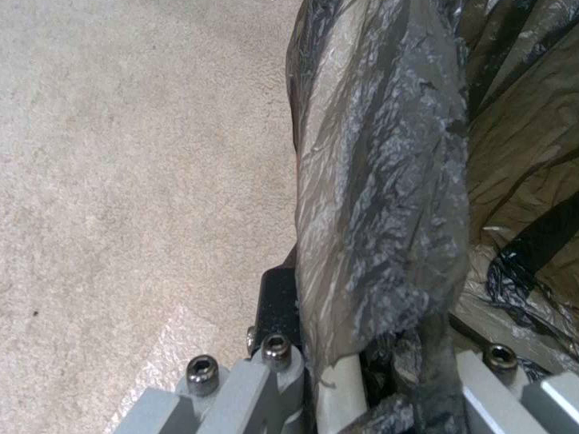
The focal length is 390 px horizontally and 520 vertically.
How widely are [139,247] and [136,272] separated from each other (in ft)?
0.063

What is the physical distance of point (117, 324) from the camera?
1.168 ft

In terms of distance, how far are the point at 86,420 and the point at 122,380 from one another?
37mm

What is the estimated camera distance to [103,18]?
0.510m

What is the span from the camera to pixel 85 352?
350 millimetres

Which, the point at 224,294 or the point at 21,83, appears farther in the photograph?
the point at 21,83

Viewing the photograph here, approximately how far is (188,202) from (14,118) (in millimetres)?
241

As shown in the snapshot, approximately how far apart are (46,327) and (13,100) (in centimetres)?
23.5

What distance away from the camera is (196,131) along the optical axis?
42.7cm

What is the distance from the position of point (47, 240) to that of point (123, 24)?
233mm

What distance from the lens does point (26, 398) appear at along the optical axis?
339 millimetres

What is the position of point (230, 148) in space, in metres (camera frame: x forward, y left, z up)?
(0.414, 0.063, 0.054)

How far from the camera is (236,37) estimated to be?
475mm

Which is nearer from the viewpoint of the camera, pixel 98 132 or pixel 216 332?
pixel 216 332

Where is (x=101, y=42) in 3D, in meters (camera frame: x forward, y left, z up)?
(0.494, 0.237, 0.164)

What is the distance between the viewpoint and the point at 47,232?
39.8cm

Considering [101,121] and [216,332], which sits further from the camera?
[101,121]

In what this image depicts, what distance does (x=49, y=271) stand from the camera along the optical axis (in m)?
0.382

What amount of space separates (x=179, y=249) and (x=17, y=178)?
20.5 centimetres

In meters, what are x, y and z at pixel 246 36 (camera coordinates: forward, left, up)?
(0.474, 0.052, 0.163)

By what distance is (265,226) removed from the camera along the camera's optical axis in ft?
1.232
